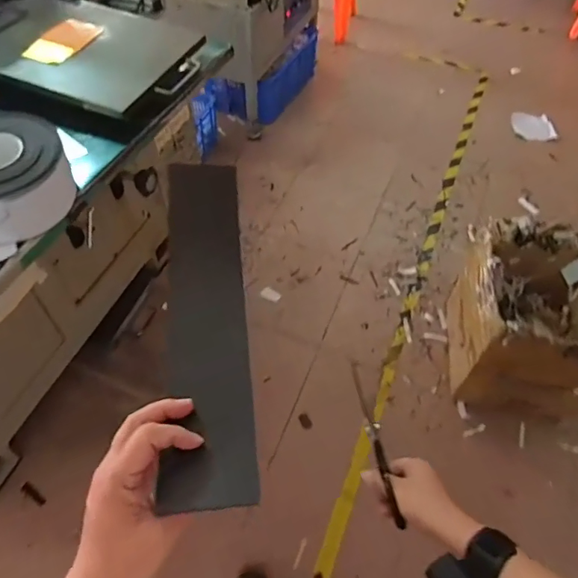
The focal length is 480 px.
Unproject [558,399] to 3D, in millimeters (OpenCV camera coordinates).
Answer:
(729, 292, 1361)

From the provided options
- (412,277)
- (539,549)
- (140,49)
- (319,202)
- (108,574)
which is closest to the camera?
(108,574)

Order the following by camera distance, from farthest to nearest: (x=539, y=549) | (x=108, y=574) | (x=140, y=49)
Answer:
(x=539, y=549) → (x=140, y=49) → (x=108, y=574)

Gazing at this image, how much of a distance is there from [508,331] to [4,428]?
52.77 inches

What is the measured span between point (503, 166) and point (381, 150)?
527mm

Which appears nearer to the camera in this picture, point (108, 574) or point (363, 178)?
point (108, 574)

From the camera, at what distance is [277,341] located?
5.496 ft

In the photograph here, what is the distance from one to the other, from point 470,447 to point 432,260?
2.220 ft

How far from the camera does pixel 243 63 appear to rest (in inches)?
76.30

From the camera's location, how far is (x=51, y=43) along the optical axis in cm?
84.8

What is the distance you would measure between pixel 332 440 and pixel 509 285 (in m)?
0.722

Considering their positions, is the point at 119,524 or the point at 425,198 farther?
the point at 425,198

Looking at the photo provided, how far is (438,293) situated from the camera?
1.739 metres

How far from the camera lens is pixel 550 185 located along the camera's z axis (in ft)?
6.649

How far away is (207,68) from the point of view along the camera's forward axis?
90.3 cm

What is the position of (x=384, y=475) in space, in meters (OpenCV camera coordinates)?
(0.117, 0.227, 0.616)

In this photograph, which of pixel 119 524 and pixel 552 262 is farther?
pixel 552 262

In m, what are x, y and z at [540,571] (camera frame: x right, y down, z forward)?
(0.238, 0.267, 0.491)

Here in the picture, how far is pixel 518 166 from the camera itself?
205.8cm

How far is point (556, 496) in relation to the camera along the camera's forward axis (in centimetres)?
136.9

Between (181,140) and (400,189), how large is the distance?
96.0cm

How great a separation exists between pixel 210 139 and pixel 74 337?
113.4 centimetres

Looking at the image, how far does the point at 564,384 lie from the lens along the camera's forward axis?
1.305 meters
